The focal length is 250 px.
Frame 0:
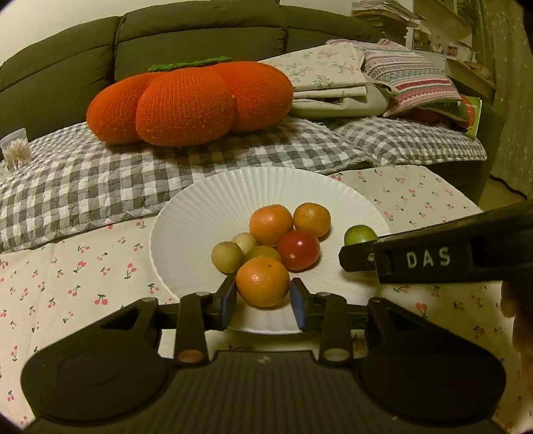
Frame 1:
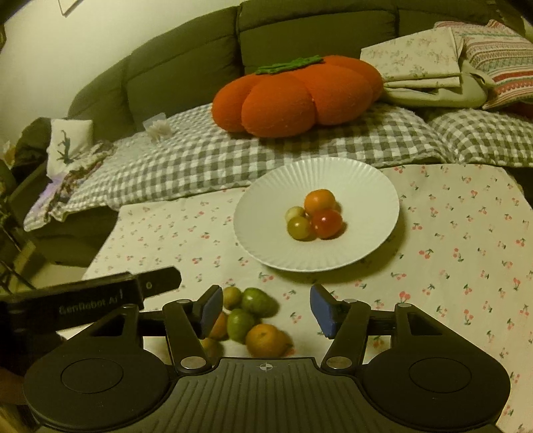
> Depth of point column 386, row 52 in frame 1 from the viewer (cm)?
Around 48.8 cm.
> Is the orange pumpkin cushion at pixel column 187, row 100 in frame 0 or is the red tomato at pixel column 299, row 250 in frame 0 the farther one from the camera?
The orange pumpkin cushion.
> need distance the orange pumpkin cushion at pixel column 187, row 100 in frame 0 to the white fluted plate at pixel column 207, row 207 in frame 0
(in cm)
About 13.2 cm apart.
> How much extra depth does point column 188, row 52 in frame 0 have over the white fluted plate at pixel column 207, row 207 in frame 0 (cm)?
Depth difference is 36.7 cm.
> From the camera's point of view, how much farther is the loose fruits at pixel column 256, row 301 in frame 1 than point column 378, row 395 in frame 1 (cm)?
20.1 cm, approximately.
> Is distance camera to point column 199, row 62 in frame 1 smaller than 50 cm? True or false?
false
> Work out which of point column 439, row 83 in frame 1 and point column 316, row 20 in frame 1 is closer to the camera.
Going with point column 439, row 83 in frame 1.
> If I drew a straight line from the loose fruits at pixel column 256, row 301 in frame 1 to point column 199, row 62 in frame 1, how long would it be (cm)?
It comes to 93.0 cm.
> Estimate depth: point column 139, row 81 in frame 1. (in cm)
Looks like 87.1 cm.
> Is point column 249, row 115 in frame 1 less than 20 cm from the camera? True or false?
false
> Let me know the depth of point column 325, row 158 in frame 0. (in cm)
Looks like 34.9 cm.
